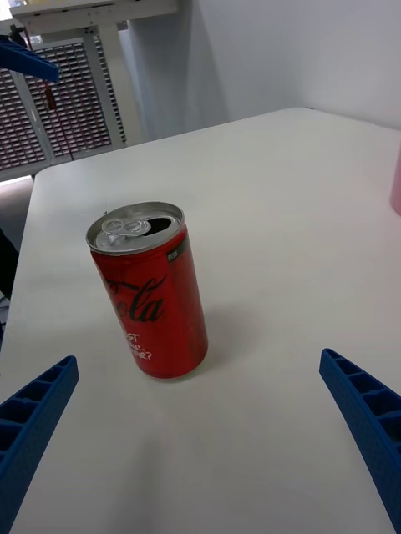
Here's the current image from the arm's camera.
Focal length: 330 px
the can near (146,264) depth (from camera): 15.6 cm
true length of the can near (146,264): 11.0 cm
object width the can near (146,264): 4.7 cm
